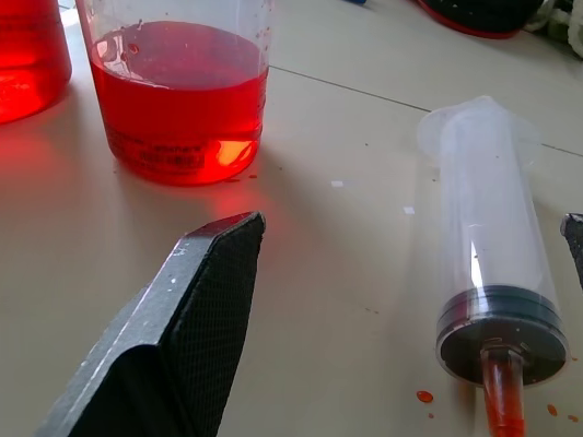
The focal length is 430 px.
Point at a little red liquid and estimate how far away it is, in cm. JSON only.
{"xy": [181, 85], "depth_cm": 15.7}
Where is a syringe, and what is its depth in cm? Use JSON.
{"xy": [501, 340], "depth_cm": 11.9}
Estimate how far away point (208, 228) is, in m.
0.083
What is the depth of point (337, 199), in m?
0.189
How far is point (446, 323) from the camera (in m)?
0.125
